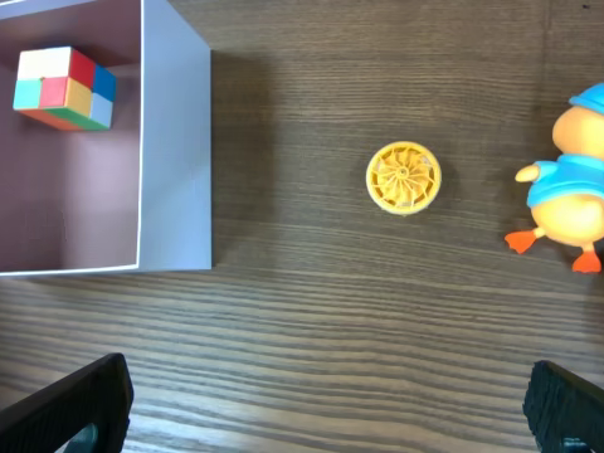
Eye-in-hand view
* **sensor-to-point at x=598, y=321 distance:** 10.1 inches.
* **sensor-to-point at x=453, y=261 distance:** 11.3 inches.
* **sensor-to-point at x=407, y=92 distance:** 12.1 inches.
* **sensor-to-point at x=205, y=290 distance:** 13.2 inches.
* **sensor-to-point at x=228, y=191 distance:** 13.3 inches.
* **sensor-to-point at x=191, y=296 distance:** 13.3 inches.
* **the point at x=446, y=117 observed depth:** 11.7 inches.
